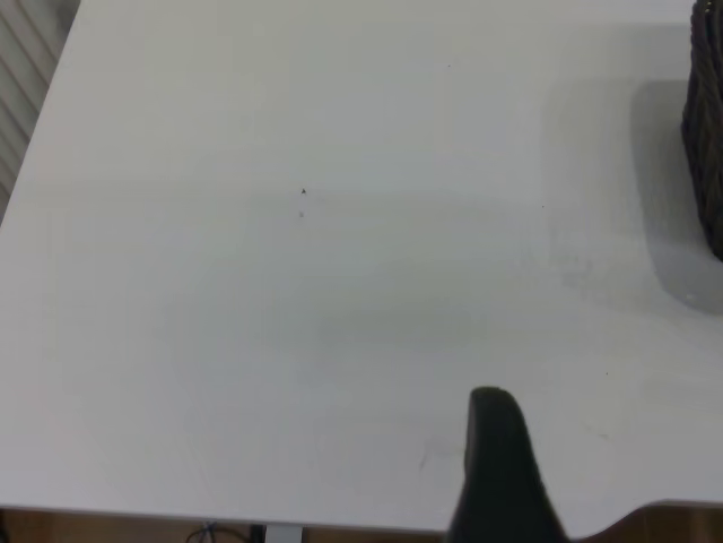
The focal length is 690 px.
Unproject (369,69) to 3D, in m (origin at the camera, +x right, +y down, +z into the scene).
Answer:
(0.001, -0.172, 0.566)

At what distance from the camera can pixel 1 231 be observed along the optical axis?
1.633ft

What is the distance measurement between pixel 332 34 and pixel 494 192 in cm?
20.3

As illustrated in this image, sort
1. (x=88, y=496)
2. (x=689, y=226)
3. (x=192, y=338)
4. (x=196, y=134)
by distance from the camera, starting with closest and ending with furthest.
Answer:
(x=88, y=496) < (x=192, y=338) < (x=689, y=226) < (x=196, y=134)

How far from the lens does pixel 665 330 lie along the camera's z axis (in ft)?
1.496

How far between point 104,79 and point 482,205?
1.055ft

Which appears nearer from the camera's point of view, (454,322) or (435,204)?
(454,322)

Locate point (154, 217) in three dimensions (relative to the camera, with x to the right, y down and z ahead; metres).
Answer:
(-0.155, -0.045, 0.501)

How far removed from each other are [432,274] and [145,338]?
0.196m

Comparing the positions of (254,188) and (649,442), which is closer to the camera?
(649,442)

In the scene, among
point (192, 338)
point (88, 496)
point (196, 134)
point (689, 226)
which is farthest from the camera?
point (196, 134)

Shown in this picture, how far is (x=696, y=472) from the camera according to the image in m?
0.412

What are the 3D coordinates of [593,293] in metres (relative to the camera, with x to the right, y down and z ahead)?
(0.151, 0.009, 0.469)

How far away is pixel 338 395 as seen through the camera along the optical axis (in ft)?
1.429

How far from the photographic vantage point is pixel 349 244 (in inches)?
19.23

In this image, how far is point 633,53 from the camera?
1.868ft

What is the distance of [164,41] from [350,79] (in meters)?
0.162

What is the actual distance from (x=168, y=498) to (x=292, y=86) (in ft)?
1.071

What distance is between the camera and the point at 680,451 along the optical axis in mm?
418

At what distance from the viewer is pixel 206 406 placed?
17.05 inches

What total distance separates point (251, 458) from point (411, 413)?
0.101 metres

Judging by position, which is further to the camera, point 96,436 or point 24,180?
point 24,180

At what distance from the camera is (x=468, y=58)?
0.570m
